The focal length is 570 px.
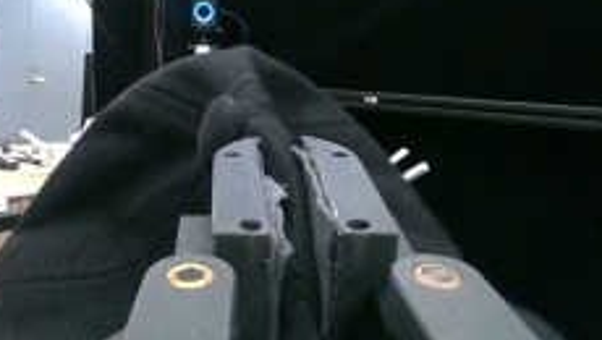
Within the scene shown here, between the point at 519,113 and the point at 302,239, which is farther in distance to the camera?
the point at 519,113

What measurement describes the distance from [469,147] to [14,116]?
4.227 meters

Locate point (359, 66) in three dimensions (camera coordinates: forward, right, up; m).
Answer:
(1.304, 0.128, 0.233)

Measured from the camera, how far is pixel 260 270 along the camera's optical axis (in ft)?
0.290

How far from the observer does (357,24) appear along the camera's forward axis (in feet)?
4.245

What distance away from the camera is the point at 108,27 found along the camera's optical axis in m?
1.373

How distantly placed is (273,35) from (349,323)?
1.359 m

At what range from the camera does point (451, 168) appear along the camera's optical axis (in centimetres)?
123.0

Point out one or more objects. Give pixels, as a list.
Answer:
- black cap [100,234]

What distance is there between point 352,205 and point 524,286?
1.198 meters

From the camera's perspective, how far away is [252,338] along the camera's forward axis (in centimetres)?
8.9

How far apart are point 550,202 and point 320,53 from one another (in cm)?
57.5

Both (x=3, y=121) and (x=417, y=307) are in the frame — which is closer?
(x=417, y=307)

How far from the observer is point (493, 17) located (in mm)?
1157

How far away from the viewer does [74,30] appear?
4.728 metres

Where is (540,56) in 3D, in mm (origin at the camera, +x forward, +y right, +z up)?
(1126, 443, 214)

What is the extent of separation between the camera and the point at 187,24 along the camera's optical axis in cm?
146.5

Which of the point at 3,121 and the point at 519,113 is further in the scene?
the point at 3,121
